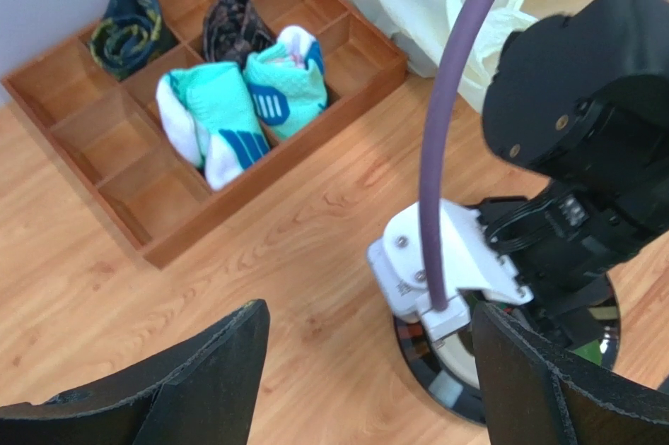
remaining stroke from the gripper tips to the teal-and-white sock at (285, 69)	0.34m
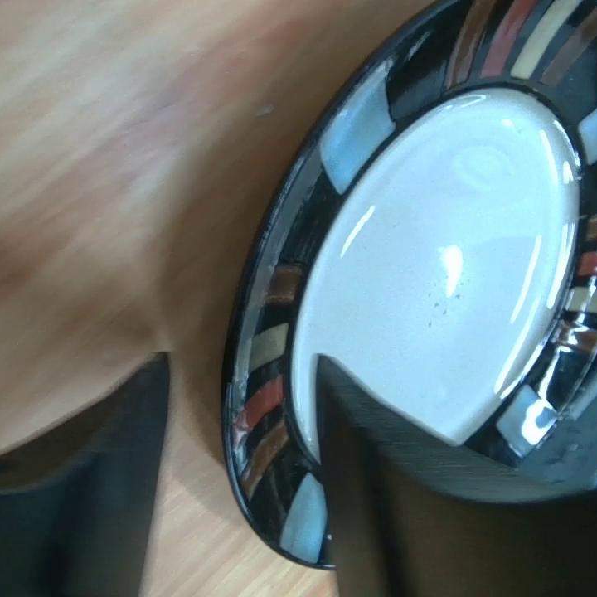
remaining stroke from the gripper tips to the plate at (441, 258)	0.06m
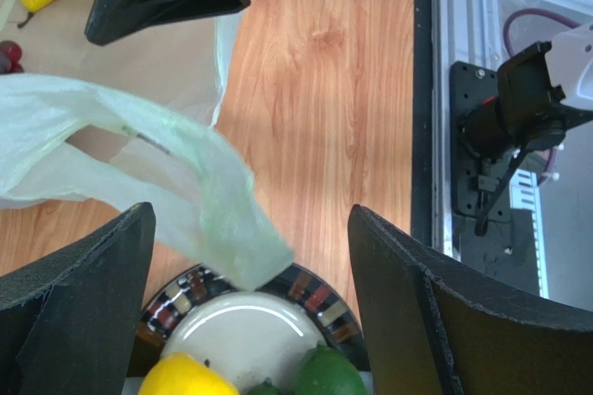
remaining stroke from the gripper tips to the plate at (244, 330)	0.06m
